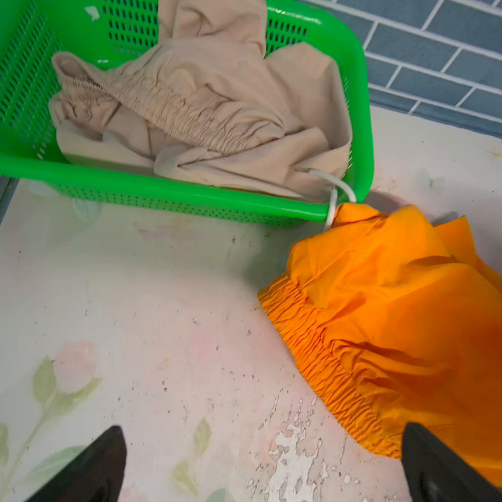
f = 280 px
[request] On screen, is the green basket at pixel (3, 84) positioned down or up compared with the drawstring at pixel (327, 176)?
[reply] Up.
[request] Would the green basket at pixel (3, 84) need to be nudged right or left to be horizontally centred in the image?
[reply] Right.
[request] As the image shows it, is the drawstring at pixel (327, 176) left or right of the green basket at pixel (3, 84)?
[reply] Right.
